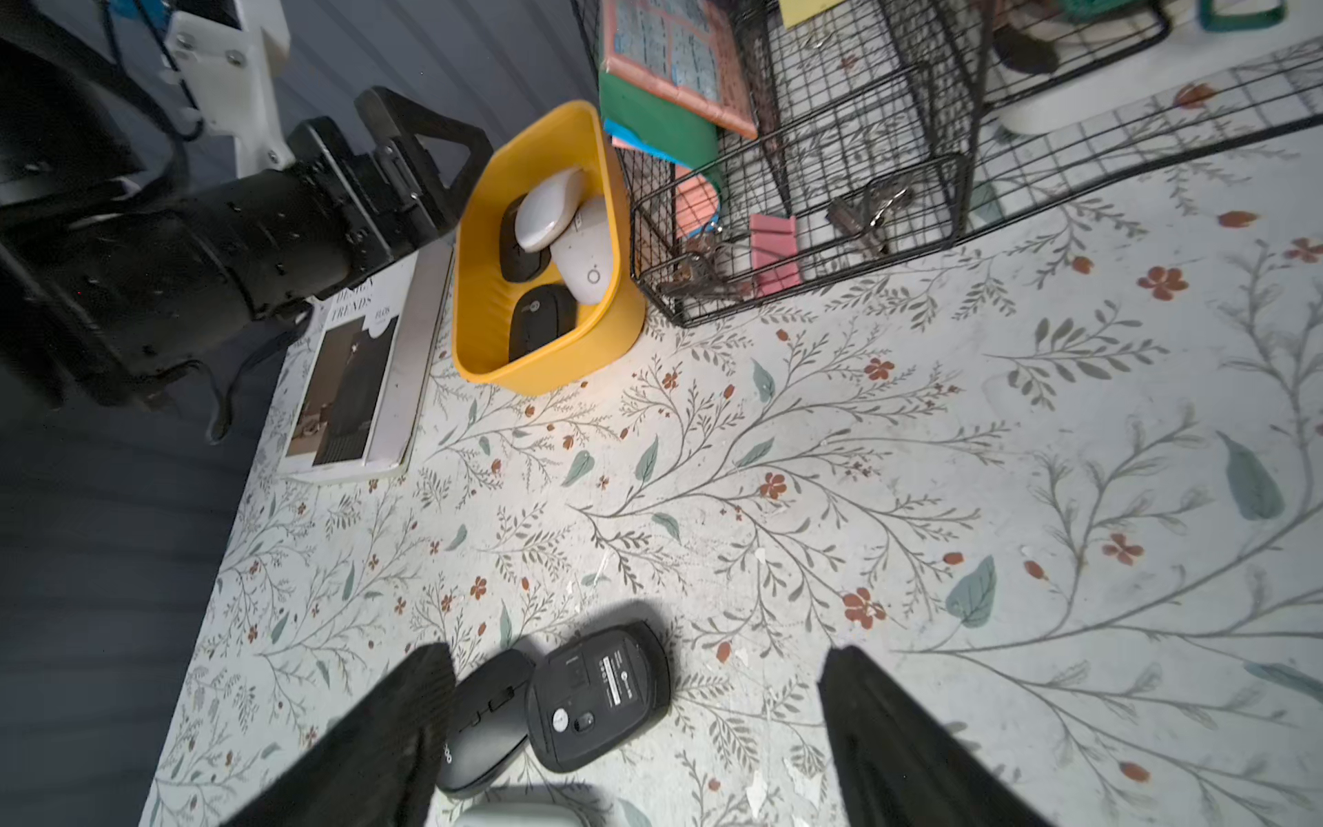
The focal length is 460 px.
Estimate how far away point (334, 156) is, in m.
0.212
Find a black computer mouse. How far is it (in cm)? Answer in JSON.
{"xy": [489, 725], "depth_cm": 29.9}
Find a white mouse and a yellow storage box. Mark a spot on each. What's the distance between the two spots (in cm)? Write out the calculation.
White mouse: pixel (548, 205), depth ≈ 40.1 cm
Yellow storage box: pixel (562, 142), depth ≈ 43.9 cm
Offset in the image plane ≈ 7.1 cm
Depth offset = 43.9 - 40.1 = 3.8 cm
Straight-line distance = sqrt(offset in the image plane^2 + depth offset^2) = sqrt(7.1^2 + 3.8^2) = 8.1 cm
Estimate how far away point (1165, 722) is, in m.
0.184
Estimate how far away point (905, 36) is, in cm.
35.1
